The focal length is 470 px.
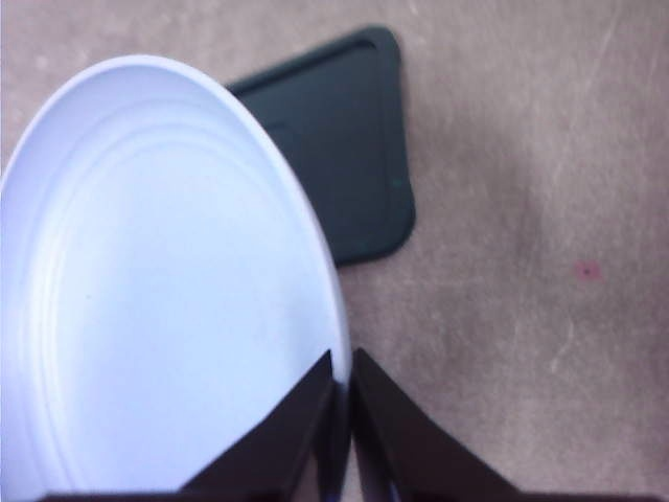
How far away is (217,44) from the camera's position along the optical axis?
1.309 feet

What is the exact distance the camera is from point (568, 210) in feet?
0.745

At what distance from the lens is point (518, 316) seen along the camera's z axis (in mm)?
220

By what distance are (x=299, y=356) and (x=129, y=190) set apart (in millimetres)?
101

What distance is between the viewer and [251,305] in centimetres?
15.4

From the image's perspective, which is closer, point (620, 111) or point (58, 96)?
point (58, 96)

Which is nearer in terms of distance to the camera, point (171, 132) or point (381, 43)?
point (171, 132)

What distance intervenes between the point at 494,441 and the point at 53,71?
56.6 cm

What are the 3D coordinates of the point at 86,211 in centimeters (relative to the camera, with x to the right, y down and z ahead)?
(-10.9, -1.6, 20.1)

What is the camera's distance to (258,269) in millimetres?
151

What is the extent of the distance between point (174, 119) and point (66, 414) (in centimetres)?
13.6

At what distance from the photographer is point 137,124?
6.83 inches

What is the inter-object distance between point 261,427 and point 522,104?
0.235 metres

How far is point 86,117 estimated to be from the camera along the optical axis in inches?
7.05

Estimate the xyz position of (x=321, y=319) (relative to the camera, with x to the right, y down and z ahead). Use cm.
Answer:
(-0.6, 1.9, 13.2)

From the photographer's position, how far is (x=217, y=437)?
161mm

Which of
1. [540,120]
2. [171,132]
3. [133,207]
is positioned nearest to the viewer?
[171,132]

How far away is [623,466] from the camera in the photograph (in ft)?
0.603

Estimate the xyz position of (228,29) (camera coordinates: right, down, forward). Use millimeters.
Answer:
(-97, -185, 400)

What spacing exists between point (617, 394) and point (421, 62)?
0.215m

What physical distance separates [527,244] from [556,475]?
101 millimetres

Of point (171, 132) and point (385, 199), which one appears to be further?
point (385, 199)

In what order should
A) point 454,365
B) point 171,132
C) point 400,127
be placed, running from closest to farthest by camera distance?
1. point 171,132
2. point 454,365
3. point 400,127
